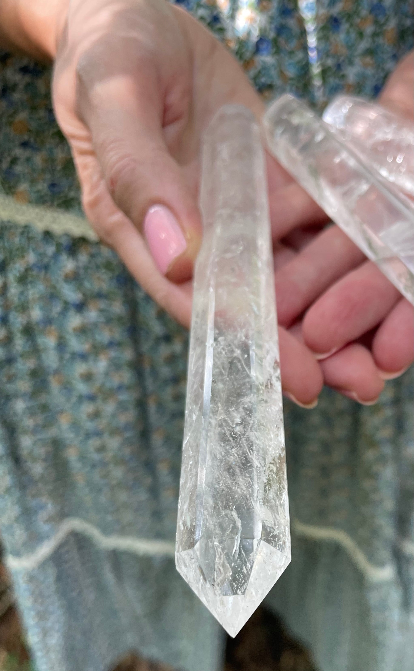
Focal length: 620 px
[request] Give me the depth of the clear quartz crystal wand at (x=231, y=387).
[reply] 5.8 inches
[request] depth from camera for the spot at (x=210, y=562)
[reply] 5.0 inches
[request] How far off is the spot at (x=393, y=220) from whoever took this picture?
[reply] 7.7 inches
